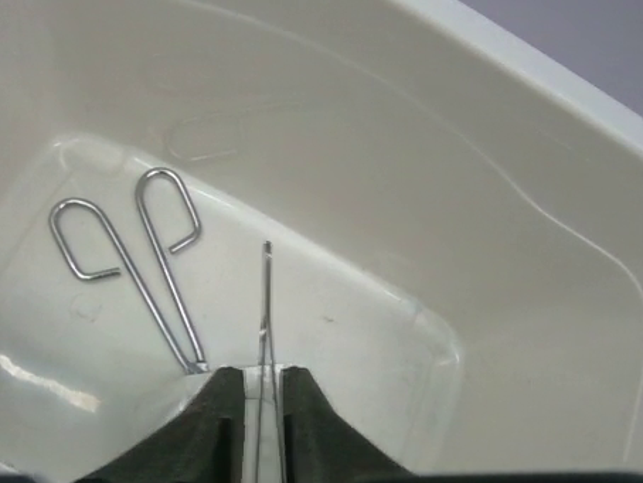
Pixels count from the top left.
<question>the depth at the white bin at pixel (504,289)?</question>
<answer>278 mm</answer>
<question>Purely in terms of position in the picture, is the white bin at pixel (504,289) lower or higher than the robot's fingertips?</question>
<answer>higher</answer>
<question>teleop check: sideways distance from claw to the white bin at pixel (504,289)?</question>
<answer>right by 116 mm</answer>
